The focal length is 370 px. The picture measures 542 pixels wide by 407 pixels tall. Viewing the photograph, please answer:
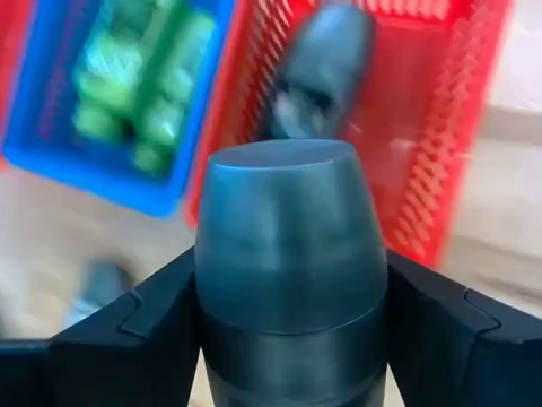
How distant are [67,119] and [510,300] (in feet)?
0.92

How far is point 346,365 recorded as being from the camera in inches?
2.89

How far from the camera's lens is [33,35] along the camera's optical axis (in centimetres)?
19.8

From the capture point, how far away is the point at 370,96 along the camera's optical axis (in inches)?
8.36

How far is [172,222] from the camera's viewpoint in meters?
0.24

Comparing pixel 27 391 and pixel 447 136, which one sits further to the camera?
pixel 447 136

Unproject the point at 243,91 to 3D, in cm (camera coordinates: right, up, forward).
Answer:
(-1.4, 5.8, 19.0)

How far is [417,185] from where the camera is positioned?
0.625ft

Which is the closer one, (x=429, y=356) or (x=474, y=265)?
(x=429, y=356)

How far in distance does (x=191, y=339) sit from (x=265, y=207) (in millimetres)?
39

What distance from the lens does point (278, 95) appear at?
0.610ft

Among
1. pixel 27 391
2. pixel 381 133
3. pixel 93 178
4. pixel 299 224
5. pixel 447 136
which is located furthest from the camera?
pixel 381 133

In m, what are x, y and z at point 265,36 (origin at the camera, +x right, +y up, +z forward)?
(-0.003, 0.090, 0.197)

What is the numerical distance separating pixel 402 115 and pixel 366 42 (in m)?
0.05

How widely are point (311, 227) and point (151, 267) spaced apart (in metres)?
0.20

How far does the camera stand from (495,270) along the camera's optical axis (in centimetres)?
20.0

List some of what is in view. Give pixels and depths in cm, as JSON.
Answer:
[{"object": "grey tube", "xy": [288, 215], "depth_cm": 6.7}]

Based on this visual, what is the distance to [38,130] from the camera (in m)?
0.21
